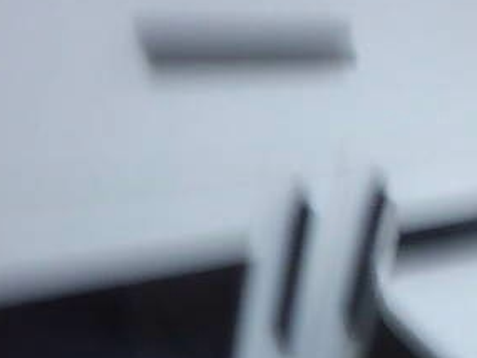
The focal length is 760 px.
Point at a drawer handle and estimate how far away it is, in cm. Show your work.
Position in the image: (213, 42)
Opposite edges: (245, 21), (246, 68)
Size in pixels = sqrt((246 - 245)^2 + (68 - 21)^2) = 47 px
True size: about 3.0 cm
Depth = focal length * true size / size in pixels = 760 * 3.0 / 47 = 48.5 cm
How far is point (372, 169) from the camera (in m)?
0.618
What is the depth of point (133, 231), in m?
0.522
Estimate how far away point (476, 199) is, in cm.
71.5
